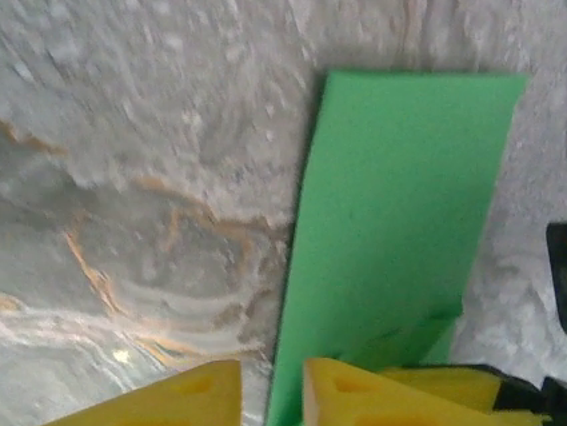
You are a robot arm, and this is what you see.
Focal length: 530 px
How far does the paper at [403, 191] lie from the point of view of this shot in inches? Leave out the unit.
6.9
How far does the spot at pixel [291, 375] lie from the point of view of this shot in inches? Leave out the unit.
7.0
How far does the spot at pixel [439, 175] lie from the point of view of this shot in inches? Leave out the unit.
7.3
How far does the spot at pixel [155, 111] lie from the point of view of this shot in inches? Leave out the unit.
4.6
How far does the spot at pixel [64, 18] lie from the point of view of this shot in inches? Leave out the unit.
3.8
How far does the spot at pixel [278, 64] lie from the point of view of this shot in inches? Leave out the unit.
5.1
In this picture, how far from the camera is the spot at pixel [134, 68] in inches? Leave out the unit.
4.3
